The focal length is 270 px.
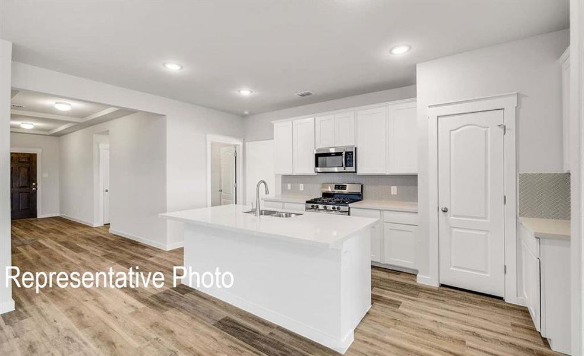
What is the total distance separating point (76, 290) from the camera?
3107 mm

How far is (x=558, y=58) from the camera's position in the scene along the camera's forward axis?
2529mm

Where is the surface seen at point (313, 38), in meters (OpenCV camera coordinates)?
(0.21, -1.37, 2.67)

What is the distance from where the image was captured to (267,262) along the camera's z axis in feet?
8.07

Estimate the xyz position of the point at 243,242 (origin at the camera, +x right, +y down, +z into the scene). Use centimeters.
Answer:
(-47, 63, 265)

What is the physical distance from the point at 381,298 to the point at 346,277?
1.03 meters

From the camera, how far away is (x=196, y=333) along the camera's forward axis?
227cm

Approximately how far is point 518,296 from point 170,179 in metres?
4.97

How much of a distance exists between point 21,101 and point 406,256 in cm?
688

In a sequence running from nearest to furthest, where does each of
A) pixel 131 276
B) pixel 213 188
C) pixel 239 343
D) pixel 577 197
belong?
pixel 577 197, pixel 239 343, pixel 131 276, pixel 213 188

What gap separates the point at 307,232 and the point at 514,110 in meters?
2.44

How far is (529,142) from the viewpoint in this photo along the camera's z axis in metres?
2.64

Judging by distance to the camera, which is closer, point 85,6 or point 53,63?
point 85,6

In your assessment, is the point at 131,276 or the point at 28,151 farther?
the point at 28,151

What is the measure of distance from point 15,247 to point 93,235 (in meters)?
1.22

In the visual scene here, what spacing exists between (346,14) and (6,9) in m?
2.73

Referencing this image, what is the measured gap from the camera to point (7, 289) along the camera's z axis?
262 centimetres

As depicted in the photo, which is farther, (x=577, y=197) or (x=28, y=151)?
(x=28, y=151)

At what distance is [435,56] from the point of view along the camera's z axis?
3045 mm

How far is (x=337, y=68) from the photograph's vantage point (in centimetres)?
341

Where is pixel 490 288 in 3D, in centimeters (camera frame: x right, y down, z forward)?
(207, 115, 284)

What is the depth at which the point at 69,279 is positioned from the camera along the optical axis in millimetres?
3445

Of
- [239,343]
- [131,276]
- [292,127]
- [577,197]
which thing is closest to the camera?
[577,197]
